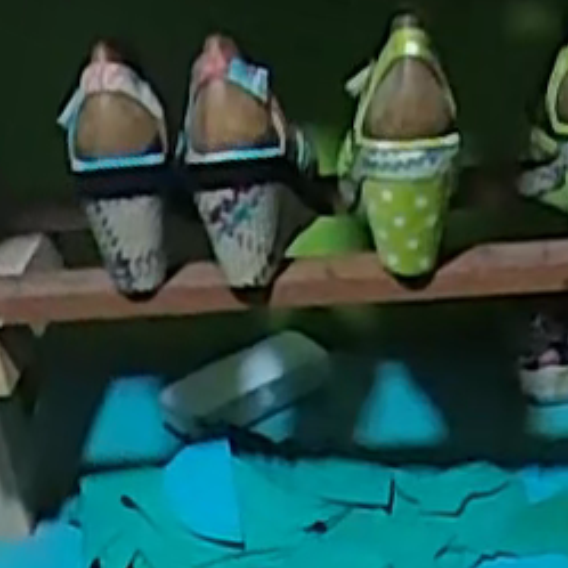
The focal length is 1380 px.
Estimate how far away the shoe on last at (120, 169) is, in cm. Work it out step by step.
Opposite edges: (92, 47), (156, 291)
Real size ≈ 15.1 cm
Size in pixels = √((156 − 92)² + (291 − 47)²) = 252 px
Distance from the camera = focal length × real size ÷ size in pixels = 1380 × 15.1 ÷ 252 = 82.7 cm
